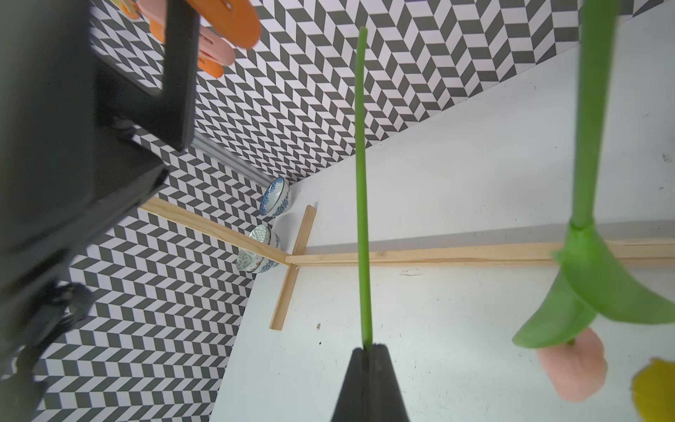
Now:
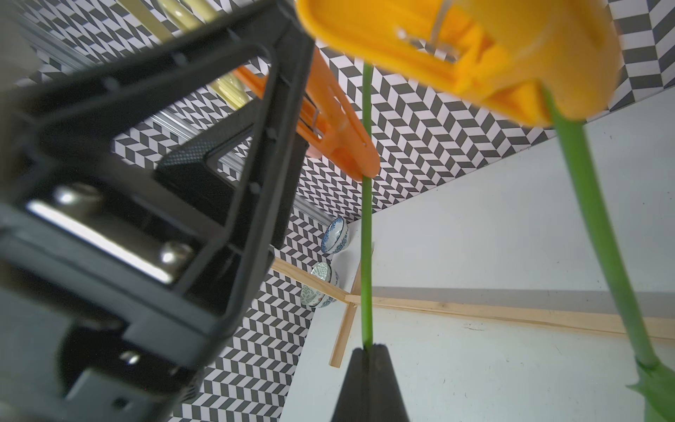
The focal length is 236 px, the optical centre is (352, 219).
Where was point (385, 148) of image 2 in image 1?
[325, 94]
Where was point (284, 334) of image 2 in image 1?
[220, 305]
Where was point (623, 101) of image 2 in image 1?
[547, 53]
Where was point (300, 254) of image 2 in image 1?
[235, 218]
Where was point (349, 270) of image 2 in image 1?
[291, 232]
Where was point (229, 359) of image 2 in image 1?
[151, 337]
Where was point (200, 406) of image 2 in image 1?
[115, 392]
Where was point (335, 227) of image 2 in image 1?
[275, 188]
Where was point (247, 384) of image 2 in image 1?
[177, 361]
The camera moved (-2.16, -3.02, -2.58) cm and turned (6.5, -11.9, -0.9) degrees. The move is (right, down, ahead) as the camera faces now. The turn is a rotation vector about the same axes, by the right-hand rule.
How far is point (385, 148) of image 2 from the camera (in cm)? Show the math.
In image 1: (325, 94)
Lens distortion: small, but non-square pixels can throw off triangulation
Estimated depth ≈ 50.5 cm
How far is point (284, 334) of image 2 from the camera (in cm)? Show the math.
In image 1: (220, 305)
Lens distortion: small, but non-square pixels can throw off triangulation
Estimated depth ≈ 66.5 cm
